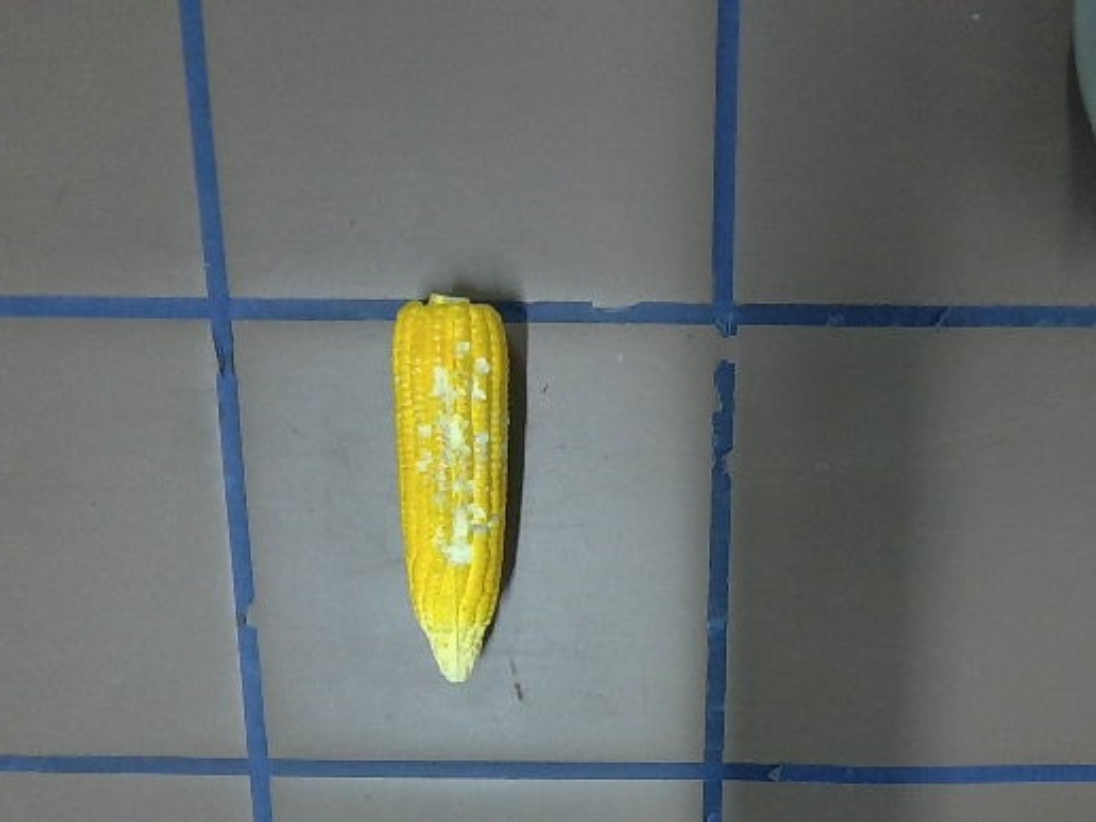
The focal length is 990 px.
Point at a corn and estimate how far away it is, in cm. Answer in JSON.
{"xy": [451, 362], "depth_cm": 42.8}
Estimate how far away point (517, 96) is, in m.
0.447
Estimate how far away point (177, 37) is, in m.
0.440
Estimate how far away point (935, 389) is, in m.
0.482
